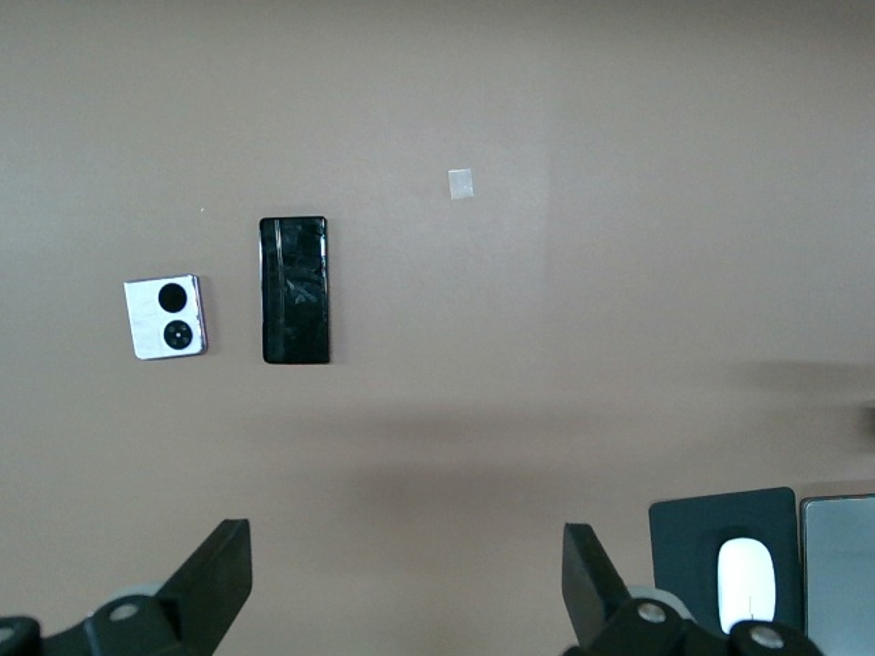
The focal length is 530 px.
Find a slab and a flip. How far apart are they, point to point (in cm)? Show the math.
Slab: pixel (297, 289), depth ≈ 56.7 cm
Flip: pixel (167, 316), depth ≈ 56.4 cm
Difference in the image plane ≈ 14.2 cm
Depth difference = 56.7 − 56.4 = 0.3 cm
Total distance = √(difference in the image plane² + depth difference²) = √(14.2² + 0.3²) = 14.2 cm
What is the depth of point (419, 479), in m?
0.588
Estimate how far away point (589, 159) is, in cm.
55.6
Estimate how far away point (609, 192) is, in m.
0.558
